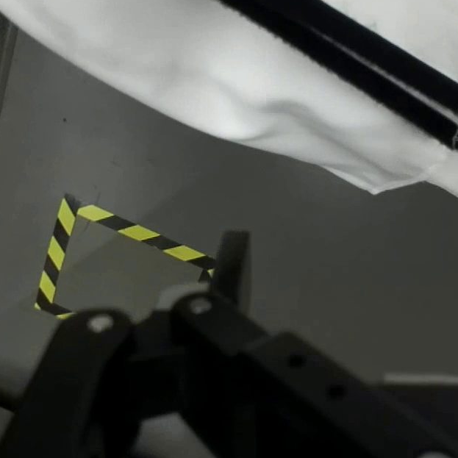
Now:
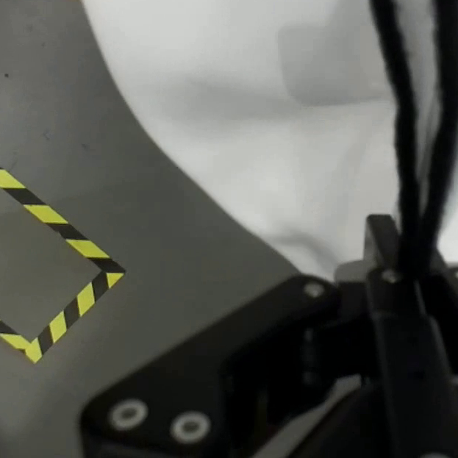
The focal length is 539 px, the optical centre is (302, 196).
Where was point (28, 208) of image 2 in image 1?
[122, 232]
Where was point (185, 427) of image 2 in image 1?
on the gripper
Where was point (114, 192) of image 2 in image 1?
[189, 194]
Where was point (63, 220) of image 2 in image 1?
[155, 233]
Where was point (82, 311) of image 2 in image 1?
hidden
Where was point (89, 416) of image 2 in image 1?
on the gripper
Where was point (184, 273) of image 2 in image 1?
[274, 248]
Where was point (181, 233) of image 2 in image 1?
[260, 212]
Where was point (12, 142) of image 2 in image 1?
[89, 178]
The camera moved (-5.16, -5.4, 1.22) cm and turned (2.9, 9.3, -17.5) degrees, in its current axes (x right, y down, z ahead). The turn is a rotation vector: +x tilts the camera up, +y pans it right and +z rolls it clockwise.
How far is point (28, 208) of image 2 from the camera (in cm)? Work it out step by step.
In image 1: (122, 232)
Lens distortion: small
Without the rotation = (122, 232) rotated by (-2.9, -9.3, 17.5) degrees = (12, 189)
Disparity in y = 189 - 208 = -19 px
Pixels from centre = 189 - 196 = -7 px
Depth = (focal length * move down - pixels from centre * move ahead) / disparity = (539 * (-5.4) - (-7) * 1.22) / (-19) = (-2910.6 - (-8.54)) / (-19) = -2902.06 / (-19) = 152.7 cm
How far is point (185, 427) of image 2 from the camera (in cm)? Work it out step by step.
In image 1: it moves with the camera, so can't triangulate
Estimated depth: about 8.4 cm
